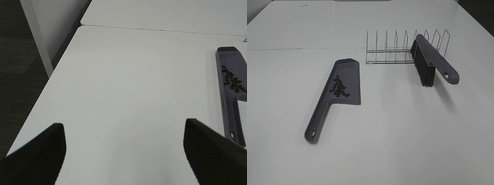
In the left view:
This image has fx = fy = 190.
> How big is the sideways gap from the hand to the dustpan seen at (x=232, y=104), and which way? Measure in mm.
Probably 255 mm to the right.
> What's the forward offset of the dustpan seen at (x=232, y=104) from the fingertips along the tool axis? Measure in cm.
It's 29.1 cm.
